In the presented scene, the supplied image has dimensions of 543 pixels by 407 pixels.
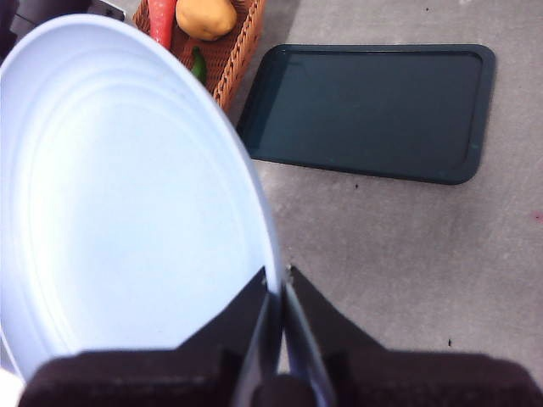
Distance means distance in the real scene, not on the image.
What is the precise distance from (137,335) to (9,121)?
12.6 centimetres

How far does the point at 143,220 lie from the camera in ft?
0.62

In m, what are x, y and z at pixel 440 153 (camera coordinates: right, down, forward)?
(0.160, -0.049, 0.378)

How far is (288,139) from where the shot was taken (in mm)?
440

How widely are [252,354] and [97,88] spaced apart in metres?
0.15

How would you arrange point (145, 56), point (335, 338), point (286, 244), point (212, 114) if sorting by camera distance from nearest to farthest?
1. point (335, 338)
2. point (212, 114)
3. point (145, 56)
4. point (286, 244)

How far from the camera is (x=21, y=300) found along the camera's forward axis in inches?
8.36

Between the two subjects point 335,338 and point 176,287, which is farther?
point 176,287

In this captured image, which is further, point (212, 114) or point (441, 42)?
point (441, 42)

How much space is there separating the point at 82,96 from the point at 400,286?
0.29 metres

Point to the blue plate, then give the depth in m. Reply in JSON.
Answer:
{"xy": [128, 194], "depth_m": 0.190}

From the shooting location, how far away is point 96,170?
196mm

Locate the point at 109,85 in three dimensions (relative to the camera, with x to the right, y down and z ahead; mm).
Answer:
(-76, -53, 174)

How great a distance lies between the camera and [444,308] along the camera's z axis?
32.9cm

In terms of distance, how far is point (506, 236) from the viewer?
0.34 m

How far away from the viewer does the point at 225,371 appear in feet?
0.20

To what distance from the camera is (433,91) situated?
0.41 metres

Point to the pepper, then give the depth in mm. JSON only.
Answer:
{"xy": [198, 65], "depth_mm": 495}

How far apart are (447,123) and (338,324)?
35.3 centimetres
